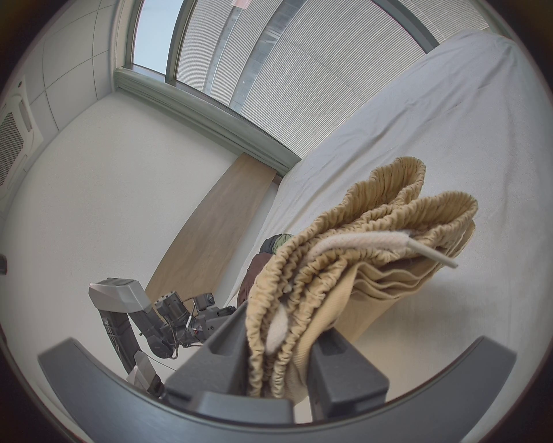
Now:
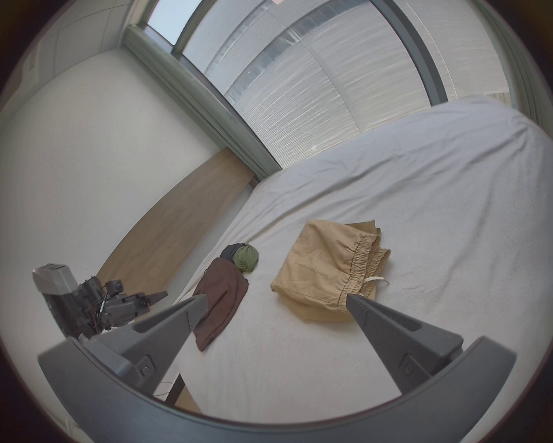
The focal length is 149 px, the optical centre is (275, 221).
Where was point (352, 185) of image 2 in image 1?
[377, 144]
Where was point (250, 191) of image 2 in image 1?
[276, 188]
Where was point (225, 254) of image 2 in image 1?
[264, 249]
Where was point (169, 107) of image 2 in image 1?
[180, 130]
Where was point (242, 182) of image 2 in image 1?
[266, 182]
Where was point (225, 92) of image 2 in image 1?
[228, 104]
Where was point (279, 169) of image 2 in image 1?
[299, 159]
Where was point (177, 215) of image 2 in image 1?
[211, 224]
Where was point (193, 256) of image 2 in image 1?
[234, 261]
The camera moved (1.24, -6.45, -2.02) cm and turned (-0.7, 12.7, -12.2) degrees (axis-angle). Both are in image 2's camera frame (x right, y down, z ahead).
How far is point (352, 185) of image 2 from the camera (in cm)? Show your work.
Match in image 1: (377, 144)
Lens distortion: too large to triangulate
Estimated depth ≈ 49.5 cm
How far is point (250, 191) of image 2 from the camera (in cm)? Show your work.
Match in image 1: (276, 188)
Lens distortion: small
Corrected for the turn = (276, 188) rotated by (0.7, -12.7, 12.2) degrees = (250, 183)
Disparity in y = 183 - 191 = -8 px, too small to triangulate
Estimated depth ≈ 144.1 cm
